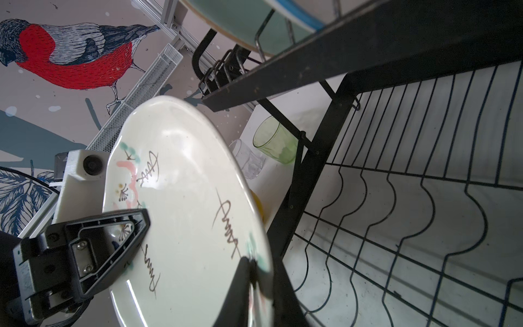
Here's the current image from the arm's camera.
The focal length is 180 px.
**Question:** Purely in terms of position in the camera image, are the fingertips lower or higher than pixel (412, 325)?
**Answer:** higher

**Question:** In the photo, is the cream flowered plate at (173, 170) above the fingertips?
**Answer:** yes

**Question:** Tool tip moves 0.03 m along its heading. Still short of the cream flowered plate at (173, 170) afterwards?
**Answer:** yes

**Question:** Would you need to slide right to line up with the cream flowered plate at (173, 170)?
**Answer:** no

